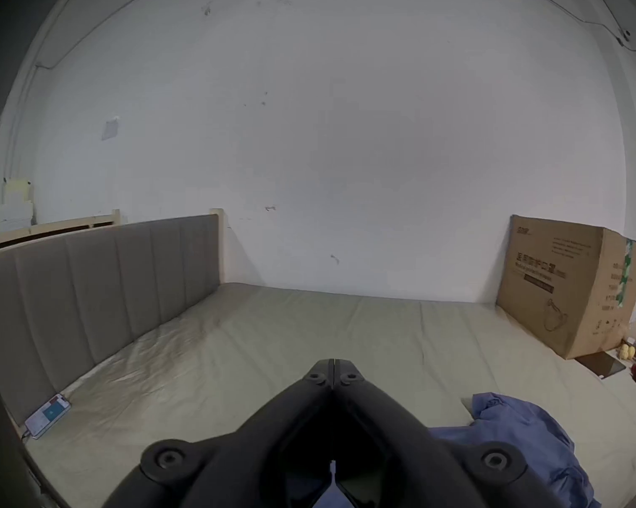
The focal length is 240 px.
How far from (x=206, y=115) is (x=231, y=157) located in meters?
0.323

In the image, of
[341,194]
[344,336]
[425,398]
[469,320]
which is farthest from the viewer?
[341,194]

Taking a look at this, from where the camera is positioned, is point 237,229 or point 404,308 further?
point 237,229

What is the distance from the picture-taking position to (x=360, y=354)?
2.118 ft

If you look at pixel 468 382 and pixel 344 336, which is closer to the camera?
pixel 468 382

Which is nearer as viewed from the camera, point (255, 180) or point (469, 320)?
point (469, 320)

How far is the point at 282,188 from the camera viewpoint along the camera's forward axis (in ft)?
3.648

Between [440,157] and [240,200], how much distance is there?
3.310 feet

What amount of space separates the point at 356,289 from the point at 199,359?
31.51 inches

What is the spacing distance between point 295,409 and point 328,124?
1.167 metres

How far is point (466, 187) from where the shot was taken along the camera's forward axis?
98.8cm

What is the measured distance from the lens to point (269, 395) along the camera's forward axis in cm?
46.7

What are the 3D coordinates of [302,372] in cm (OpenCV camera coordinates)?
(-4.4, 30.1, 55.5)

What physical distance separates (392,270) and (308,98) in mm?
950

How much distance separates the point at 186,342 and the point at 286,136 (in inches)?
38.42

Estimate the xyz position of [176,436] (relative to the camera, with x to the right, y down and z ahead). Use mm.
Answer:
(-273, 339, 308)

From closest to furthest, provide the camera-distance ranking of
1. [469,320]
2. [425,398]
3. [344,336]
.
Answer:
[425,398]
[344,336]
[469,320]

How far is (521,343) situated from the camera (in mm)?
640

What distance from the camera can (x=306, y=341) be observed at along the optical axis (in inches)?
27.87

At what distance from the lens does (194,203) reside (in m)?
1.187

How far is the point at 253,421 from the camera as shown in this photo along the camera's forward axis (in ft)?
0.204

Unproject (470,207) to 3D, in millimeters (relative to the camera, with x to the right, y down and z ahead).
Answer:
(749, -235, 1004)

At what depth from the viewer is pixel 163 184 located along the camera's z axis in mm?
1193
